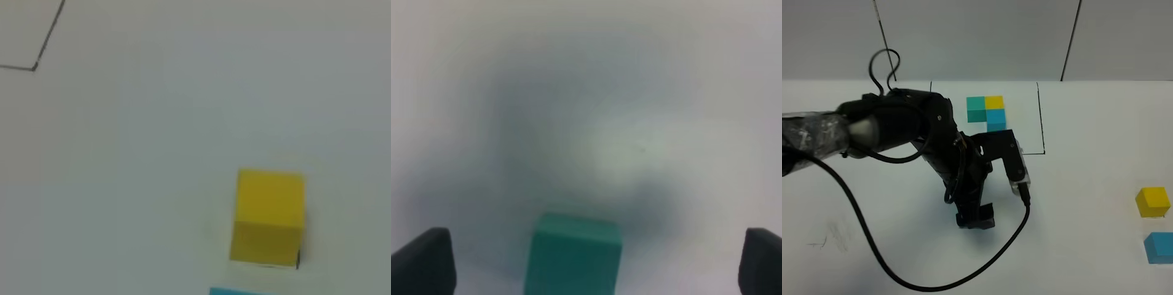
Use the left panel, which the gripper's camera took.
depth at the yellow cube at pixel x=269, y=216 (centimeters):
41.2
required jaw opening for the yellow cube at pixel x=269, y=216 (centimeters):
4.1
